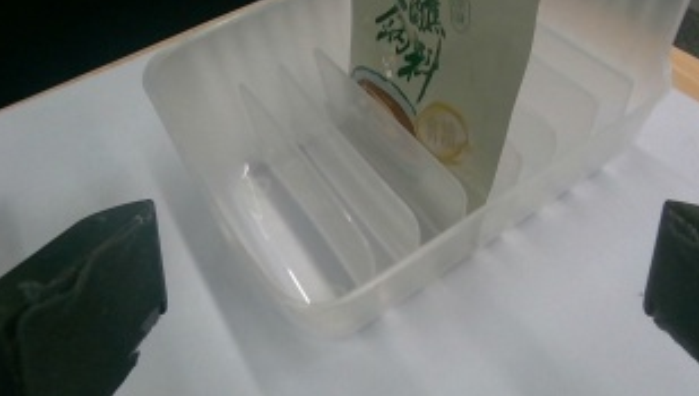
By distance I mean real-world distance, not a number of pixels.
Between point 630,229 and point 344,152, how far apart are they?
0.524 feet

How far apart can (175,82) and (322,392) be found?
0.16 meters

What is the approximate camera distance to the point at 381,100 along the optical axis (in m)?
0.23

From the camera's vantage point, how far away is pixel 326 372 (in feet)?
0.74

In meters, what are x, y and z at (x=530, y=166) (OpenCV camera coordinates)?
(0.085, -0.015, 0.228)

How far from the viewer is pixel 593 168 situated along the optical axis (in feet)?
0.85

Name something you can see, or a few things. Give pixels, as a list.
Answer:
- clear divider bin (333, 308)

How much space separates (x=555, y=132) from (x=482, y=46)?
63mm

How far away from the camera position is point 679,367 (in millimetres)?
206

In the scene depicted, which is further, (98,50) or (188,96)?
(98,50)

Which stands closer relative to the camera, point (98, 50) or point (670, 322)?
point (670, 322)

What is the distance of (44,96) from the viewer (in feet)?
1.25

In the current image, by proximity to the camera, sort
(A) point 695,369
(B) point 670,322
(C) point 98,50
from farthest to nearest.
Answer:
(C) point 98,50 → (A) point 695,369 → (B) point 670,322

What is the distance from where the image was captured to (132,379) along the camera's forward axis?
0.23 m

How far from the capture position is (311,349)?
232mm

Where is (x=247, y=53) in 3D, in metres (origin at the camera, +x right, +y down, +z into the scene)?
(-0.053, -0.076, 0.258)

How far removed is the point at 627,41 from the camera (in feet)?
0.83

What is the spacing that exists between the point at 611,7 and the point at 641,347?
172 millimetres
